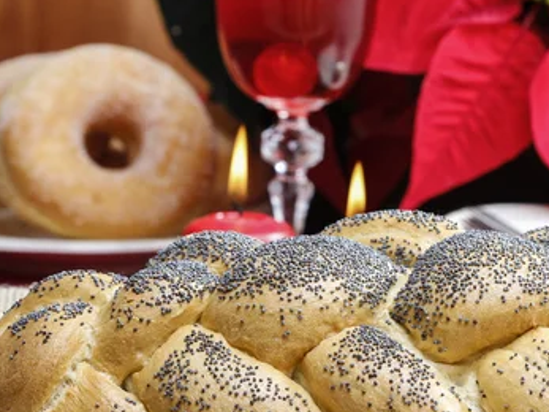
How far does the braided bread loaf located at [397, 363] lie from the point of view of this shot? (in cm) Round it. 66 cm.
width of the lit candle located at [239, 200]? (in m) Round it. 0.04 m.
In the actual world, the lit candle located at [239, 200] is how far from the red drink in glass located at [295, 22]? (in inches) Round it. 4 in.
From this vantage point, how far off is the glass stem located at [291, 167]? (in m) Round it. 0.90 m.
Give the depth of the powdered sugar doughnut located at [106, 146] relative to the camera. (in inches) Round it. 40 in.
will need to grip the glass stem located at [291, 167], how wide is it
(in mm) 24 mm.
